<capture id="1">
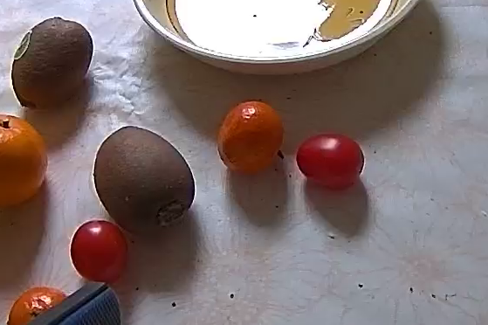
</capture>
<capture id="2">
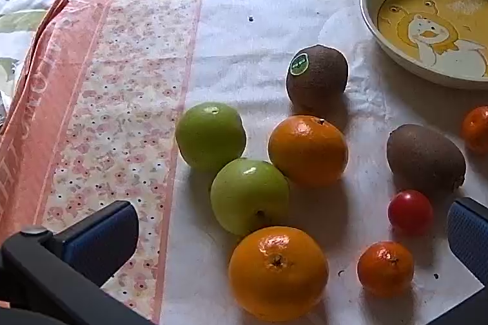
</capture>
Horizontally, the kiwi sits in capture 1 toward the left.
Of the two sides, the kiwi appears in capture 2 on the right.
